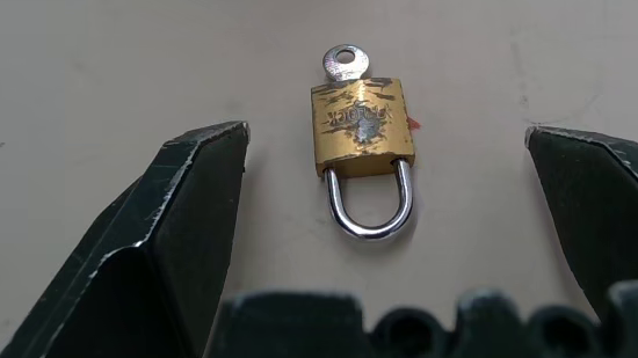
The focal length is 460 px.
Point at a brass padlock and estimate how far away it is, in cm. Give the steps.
Position in the image: (363, 139)
Opposite edges: (314, 145), (411, 138)
Apparent size = sqrt((411 - 314)^2 + (145 - 138)^2) = 97 px
Actual size ≈ 2.3 cm
Depth = focal length * actual size / apparent size = 460 * 2.3 / 97 = 10.9 cm
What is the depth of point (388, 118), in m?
0.111
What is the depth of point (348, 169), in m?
0.108
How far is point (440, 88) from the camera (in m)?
0.126
